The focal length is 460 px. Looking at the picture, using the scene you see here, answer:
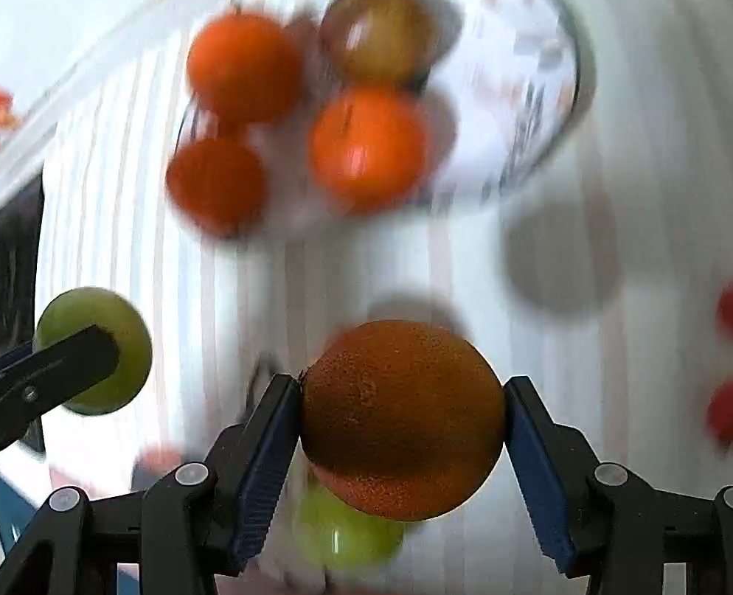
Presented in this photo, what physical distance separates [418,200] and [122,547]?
0.738 feet

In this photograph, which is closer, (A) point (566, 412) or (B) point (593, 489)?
(B) point (593, 489)

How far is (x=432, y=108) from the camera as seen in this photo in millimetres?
241

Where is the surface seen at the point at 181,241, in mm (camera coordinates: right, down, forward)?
(-151, -44, 349)

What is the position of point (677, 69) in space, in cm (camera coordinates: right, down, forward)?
(16.7, -12.2, 18.2)

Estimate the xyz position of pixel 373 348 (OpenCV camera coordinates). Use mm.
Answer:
(2, 12, 110)

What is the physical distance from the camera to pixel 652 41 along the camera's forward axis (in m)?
0.187

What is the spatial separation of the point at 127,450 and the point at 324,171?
0.335 m

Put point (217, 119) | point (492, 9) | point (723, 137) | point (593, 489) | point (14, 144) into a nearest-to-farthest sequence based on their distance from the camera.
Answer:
point (593, 489), point (723, 137), point (492, 9), point (217, 119), point (14, 144)

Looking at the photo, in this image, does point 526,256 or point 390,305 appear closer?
point 526,256

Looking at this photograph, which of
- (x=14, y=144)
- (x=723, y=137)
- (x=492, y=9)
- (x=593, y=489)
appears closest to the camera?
(x=593, y=489)

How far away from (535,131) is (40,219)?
62.7 centimetres

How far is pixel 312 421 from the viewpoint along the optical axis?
0.109m

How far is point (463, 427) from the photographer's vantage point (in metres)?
0.100

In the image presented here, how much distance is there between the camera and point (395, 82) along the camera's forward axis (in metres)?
0.236

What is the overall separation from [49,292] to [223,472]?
0.555m

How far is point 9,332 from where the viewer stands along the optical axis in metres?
0.539

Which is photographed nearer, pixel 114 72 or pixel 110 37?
pixel 110 37

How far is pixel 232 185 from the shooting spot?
27.1 cm

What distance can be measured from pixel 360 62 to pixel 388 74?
18mm

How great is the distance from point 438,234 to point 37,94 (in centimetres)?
58.4

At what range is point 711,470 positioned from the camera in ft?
0.550

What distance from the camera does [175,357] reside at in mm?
344
